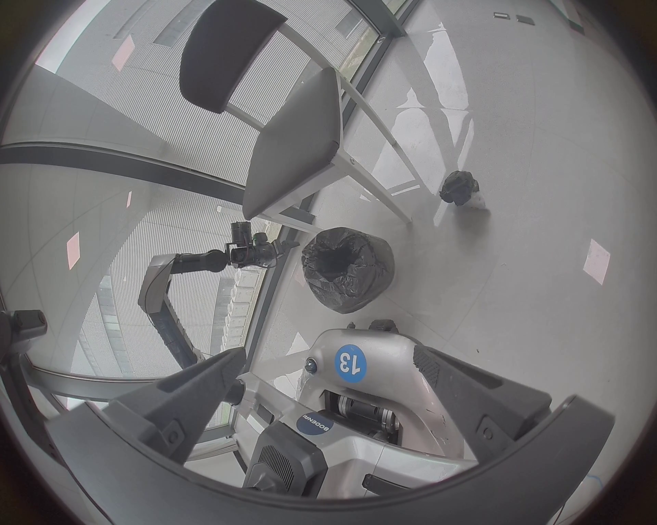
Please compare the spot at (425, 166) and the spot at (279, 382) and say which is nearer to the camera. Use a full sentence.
Of the spot at (425, 166) and the spot at (279, 382), the shallower in depth is the spot at (425, 166).
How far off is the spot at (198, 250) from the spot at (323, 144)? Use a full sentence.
The segment joining the spot at (323, 144) and the spot at (198, 250) has a length of 33.0 in.
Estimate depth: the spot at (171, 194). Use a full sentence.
The z-distance from the camera to the spot at (171, 194) is 23.0 in.
